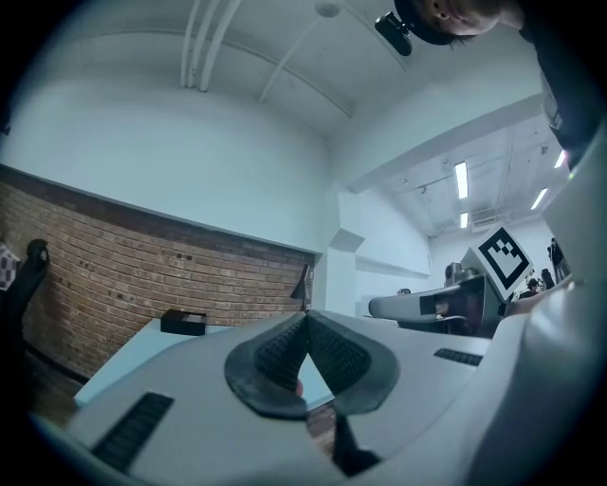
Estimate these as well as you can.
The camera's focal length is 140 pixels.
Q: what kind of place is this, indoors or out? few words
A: Indoors, in a large white-ceilinged room
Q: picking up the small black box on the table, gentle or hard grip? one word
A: Gentle
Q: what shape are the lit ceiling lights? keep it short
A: Long, thin rectangles
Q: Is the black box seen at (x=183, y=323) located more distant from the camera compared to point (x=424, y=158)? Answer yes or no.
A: no
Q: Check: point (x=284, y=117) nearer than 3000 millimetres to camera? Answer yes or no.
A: yes
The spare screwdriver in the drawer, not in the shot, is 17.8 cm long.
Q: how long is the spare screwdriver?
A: The spare screwdriver is 17.8 cm long.
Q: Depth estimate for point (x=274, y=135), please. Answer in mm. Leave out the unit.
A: 1284
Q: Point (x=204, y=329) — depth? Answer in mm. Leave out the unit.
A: 624
